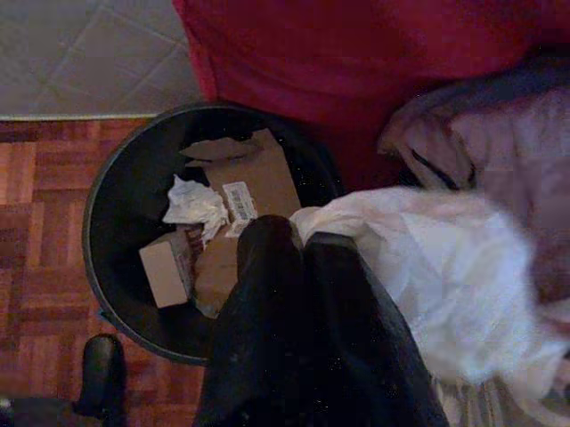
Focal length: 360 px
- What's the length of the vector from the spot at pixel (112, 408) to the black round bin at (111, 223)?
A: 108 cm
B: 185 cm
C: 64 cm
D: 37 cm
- D: 37 cm
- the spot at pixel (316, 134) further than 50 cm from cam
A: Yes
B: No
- B: No
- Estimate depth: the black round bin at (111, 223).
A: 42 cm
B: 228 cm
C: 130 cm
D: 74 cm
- A: 42 cm
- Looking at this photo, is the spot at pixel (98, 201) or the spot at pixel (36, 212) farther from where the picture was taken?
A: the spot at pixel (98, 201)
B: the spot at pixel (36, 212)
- B: the spot at pixel (36, 212)
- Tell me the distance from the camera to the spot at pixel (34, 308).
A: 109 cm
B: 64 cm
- B: 64 cm
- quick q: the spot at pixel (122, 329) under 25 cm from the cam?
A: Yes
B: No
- B: No
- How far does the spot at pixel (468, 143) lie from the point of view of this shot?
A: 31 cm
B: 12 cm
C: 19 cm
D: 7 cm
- A: 31 cm
